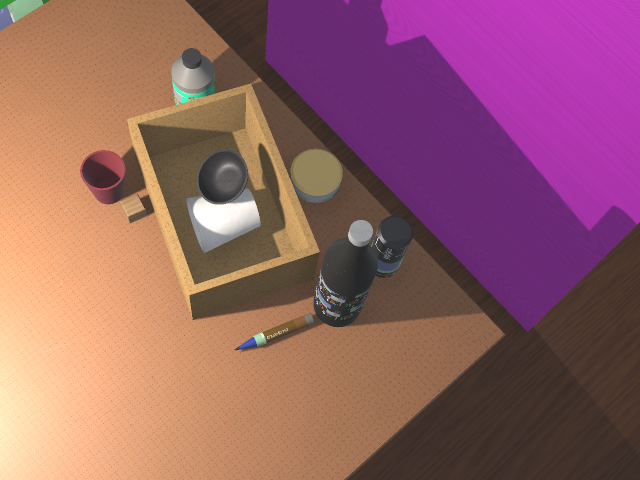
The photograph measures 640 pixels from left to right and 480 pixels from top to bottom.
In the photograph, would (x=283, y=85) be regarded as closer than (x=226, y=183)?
No

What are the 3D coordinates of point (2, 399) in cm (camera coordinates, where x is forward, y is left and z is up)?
(137.4, 46.5, -23.4)

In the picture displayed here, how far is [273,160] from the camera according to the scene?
1.426 m

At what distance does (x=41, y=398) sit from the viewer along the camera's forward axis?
1.379m

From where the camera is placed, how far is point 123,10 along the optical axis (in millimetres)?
1641

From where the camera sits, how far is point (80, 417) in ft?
4.507

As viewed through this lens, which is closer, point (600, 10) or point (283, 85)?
point (600, 10)

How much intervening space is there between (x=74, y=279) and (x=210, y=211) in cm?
24.1

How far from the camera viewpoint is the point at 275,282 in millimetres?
1427

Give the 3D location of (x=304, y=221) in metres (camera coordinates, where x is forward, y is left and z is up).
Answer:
(1.390, 0.023, 0.027)

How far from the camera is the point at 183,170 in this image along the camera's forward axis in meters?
1.533

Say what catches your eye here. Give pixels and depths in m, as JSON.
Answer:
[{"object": "bottle", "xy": [192, 76], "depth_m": 1.474}]

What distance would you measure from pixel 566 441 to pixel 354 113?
0.916 m

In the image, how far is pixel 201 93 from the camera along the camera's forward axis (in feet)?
4.930

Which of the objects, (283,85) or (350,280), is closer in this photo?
(350,280)

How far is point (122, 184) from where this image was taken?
146.0 cm

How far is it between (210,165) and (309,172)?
16.8cm

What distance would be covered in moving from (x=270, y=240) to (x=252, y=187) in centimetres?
9.7
